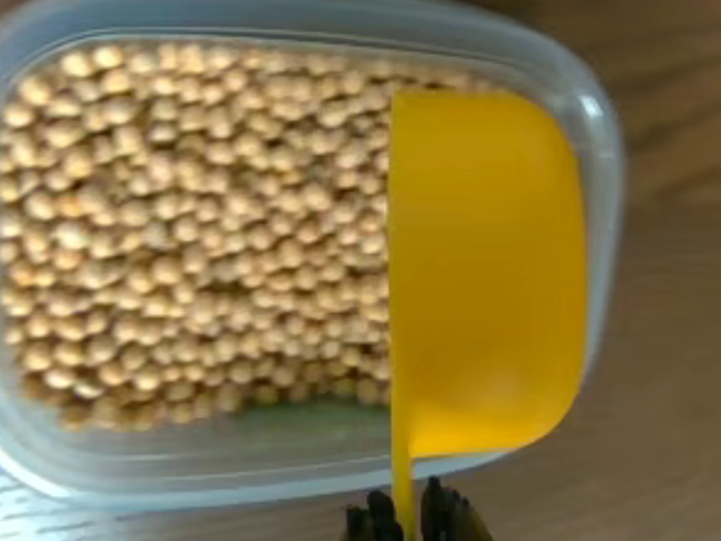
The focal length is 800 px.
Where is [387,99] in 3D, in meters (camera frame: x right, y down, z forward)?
(0.007, -0.043, 0.200)

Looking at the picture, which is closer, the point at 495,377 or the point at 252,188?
the point at 495,377

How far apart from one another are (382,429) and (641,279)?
0.145 m

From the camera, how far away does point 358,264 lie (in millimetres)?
209

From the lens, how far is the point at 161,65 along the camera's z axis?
18.3 centimetres

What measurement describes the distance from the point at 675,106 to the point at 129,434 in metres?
0.221

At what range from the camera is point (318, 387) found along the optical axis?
0.220 m

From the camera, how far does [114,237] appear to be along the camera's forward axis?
0.610 feet

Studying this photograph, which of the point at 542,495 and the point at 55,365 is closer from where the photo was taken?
the point at 55,365

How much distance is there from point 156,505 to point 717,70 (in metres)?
0.245

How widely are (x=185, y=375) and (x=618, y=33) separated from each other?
0.612 ft

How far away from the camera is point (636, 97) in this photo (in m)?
0.284

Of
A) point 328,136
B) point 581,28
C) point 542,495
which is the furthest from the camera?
point 542,495

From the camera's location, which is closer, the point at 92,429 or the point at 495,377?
the point at 495,377

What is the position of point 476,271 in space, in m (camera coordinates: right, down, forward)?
(0.014, 0.000, 0.097)

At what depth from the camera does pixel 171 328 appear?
7.86 inches

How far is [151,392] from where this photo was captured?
20.0cm

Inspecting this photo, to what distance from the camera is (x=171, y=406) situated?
20.3cm

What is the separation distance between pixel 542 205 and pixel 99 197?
0.112 m

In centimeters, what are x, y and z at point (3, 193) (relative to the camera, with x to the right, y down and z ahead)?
(-7.6, -1.6, 17.3)

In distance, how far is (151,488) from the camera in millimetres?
188

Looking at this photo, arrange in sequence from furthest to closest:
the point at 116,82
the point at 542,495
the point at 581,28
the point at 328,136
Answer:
the point at 542,495 → the point at 581,28 → the point at 328,136 → the point at 116,82

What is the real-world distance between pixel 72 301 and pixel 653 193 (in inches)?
8.36
